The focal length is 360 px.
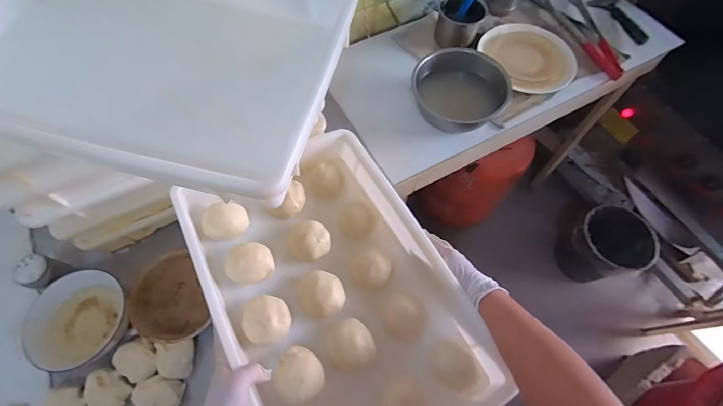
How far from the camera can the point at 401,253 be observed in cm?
59.2

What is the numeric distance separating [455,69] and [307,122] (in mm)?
574

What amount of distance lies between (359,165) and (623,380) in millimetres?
1231

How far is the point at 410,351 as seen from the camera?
500mm

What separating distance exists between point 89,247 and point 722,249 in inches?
67.73

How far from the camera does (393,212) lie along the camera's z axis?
59.1cm

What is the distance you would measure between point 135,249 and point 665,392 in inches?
54.94

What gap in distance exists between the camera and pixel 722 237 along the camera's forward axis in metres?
1.147

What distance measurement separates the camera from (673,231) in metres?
1.396

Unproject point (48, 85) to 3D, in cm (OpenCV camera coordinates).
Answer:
(-44.5, -16.8, 50.3)

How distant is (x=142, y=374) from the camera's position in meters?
0.553

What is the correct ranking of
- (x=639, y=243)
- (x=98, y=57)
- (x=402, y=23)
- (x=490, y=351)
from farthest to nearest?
1. (x=639, y=243)
2. (x=402, y=23)
3. (x=98, y=57)
4. (x=490, y=351)

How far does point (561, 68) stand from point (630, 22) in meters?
0.291

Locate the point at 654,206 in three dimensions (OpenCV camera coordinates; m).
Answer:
(1.121, 0.012, 1.394)

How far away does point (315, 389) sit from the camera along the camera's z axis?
0.457 m

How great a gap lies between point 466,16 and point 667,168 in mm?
937

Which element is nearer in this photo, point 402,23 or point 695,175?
point 402,23

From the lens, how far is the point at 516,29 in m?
0.922

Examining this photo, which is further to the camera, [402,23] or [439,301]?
[402,23]

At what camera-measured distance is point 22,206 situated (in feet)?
1.523

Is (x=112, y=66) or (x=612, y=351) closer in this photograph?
(x=112, y=66)

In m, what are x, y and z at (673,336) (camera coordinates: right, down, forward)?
(1.114, 0.476, 1.306)

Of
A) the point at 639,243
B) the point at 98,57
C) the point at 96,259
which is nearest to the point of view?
the point at 98,57
